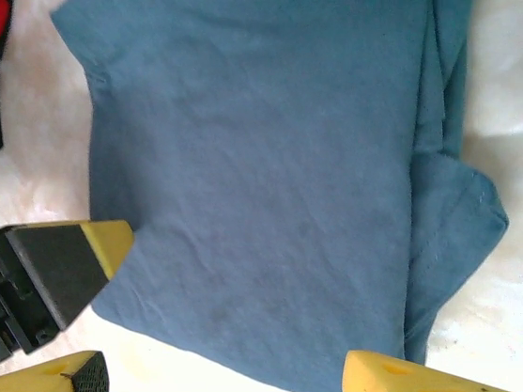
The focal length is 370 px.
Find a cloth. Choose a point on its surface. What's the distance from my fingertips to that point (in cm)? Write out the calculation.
Where the fingertips would meet: pixel (225, 369), depth ~ 9.3 cm
Cloth: pixel (275, 140), depth ~ 19.5 cm
Forward = object depth - fingertip depth = 19.5 - 9.3 = 10.2 cm
Right of the fingertips ~ 2.7 cm
Down from the fingertips ~ -8.2 cm
Total distance = sqrt(forward**2 + right**2 + down**2) = sqrt(10.2**2 + 2.7**2 + (-8.2)**2) = 13.4 cm
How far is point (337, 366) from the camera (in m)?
0.184
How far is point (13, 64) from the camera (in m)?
0.351
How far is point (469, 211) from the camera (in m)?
0.158
